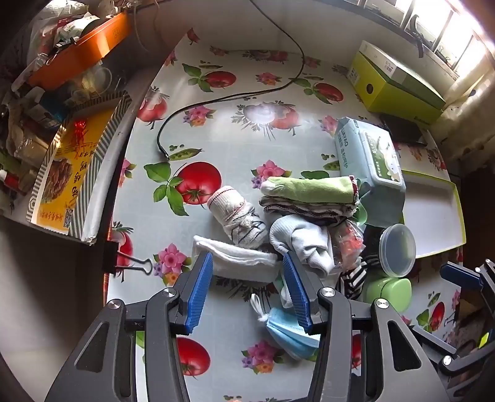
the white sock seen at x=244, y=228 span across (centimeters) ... 4
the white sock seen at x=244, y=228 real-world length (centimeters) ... 8
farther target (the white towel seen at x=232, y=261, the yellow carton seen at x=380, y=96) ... yellow carton
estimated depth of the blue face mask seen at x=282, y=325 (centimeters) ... 19
